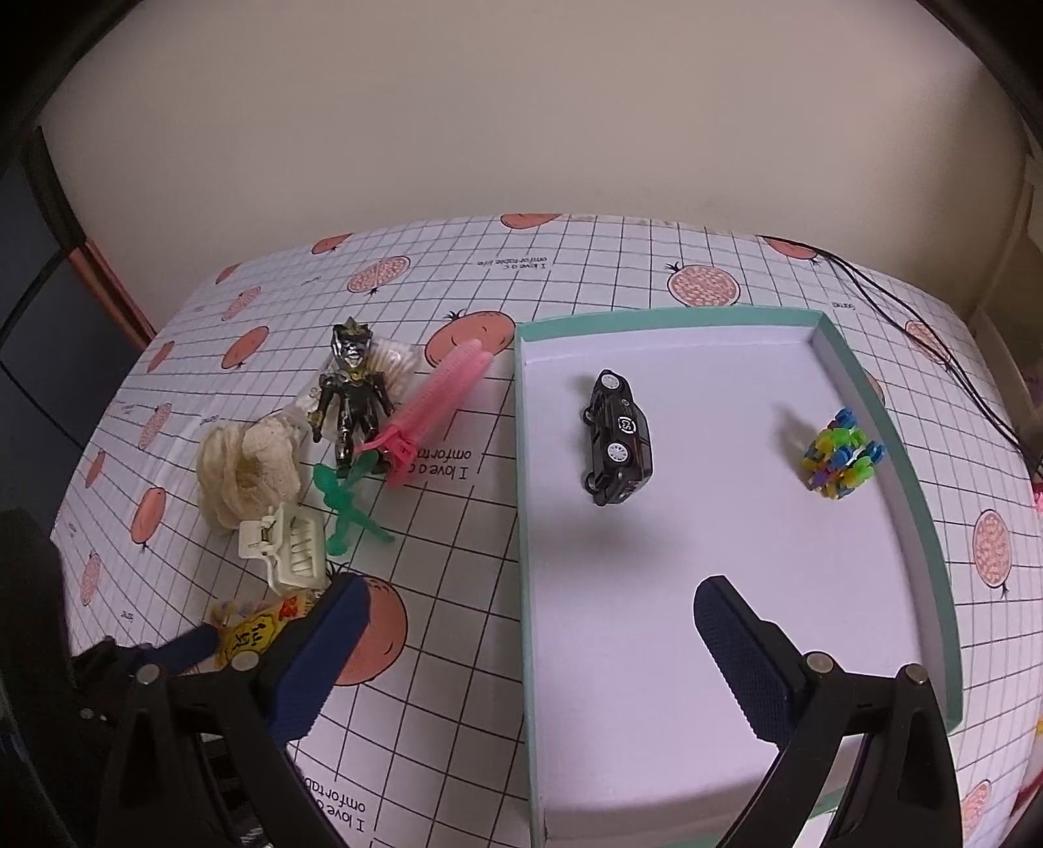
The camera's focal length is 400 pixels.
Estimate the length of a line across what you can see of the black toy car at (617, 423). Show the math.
Real span ≈ 6.8 cm
Opposite edges: (617, 373), (618, 504)
Span in the image = √((618 − 617)² + (504 − 373)²) = 131 px
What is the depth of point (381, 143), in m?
0.38
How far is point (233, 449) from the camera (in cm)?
22.1
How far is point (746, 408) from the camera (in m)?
0.22
